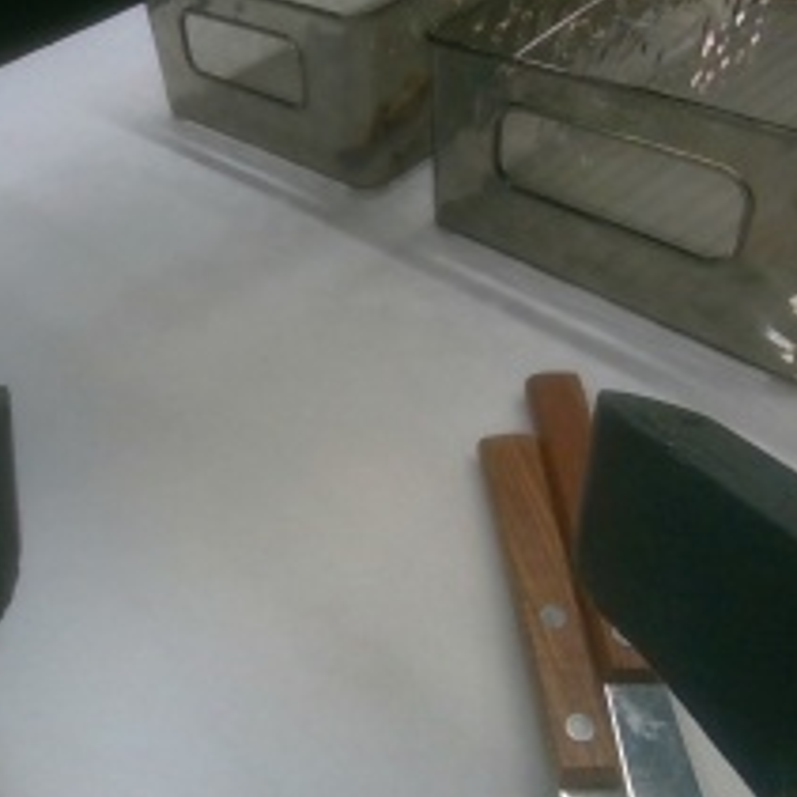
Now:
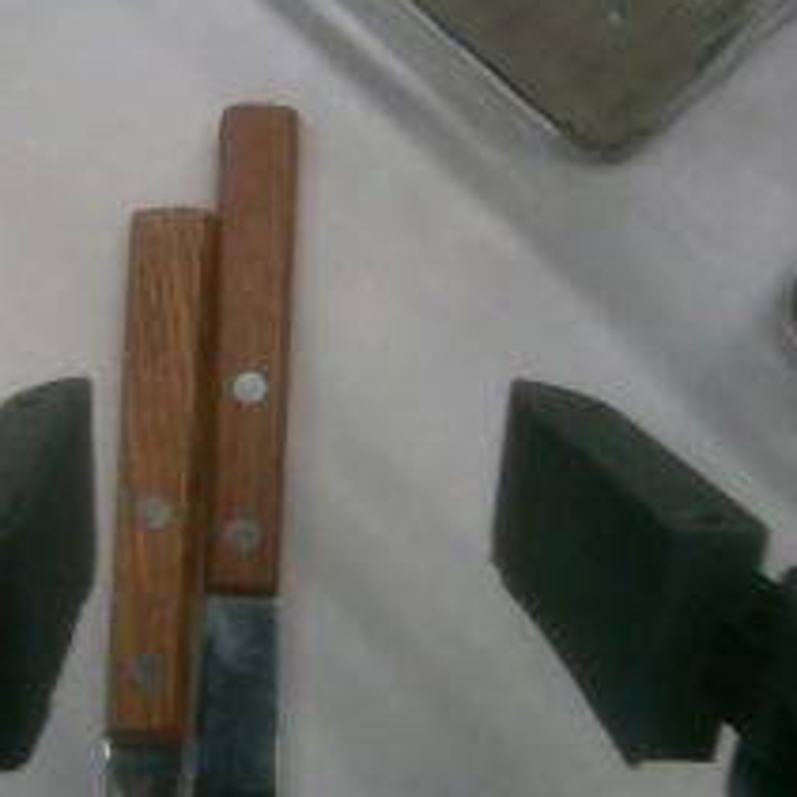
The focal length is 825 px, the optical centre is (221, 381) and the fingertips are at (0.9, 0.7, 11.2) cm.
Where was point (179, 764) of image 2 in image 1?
out of view
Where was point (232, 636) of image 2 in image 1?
[635, 713]
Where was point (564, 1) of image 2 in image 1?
[756, 295]
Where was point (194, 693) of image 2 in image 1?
[621, 749]
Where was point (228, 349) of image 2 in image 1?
[577, 512]
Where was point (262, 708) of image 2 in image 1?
[680, 767]
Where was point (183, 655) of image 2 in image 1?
[606, 716]
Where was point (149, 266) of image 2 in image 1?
[502, 467]
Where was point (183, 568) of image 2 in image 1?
[588, 653]
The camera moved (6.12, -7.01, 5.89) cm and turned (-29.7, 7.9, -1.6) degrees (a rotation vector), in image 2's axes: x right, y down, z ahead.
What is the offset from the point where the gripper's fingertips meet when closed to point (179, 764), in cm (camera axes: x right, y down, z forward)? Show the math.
In image 1: out of view, so can't triangulate
Depth by eye: about 13.3 cm
Right of the camera = (x - centre x) * depth / focal length = (179 - 221) * 13.3 / 825 = -0.7 cm
Down from the camera = (y - centre y) * depth / focal length = (764 - 381) * 13.3 / 825 = 6.2 cm
Offset = (right, down, depth) - fingertips = (-0.7, 6.2, 13.3) - (0.9, 0.7, 11.2) = (-1.6, 5.5, 2.1) cm
Between the fingers? no
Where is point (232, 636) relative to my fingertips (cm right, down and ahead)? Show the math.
In image 1: (635, 713)
Lens distortion: small
Without the rotation = (635, 713) rotated by (29.7, -7.9, 1.6) degrees = (476, 271)
Parallax in y = 271 - 636 = -365 px
Pixels from centre = 271 - 381 = -110 px
Depth = (focal length * move down - pixels from centre * move ahead) / parallax = (825 * (-7.01) - (-110) * 5.89) / (-365) = (-5783.25 - (-647.9)) / (-365) = -5135.35 / (-365) = 14.1 cm
Right of the camera = (x - centre x) * depth / focal length = (232 - 221) * 14.1 / 825 = 0.2 cm
Down from the camera = (y - centre y) * depth / focal length = (636 - 381) * 14.1 / 825 = 4.4 cm
Offset = (right, down, depth) - fingertips = (0.2, 4.4, 14.1) - (0.9, 0.7, 11.2) = (-0.7, 3.7, 2.9) cm
Between the fingers? no
